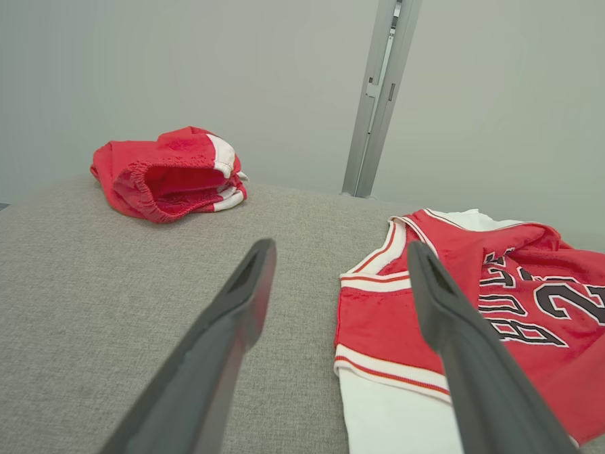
Tell me if the red garment @ 167,178 would slide into a 70 mm opening without touching the sides.
=> nope
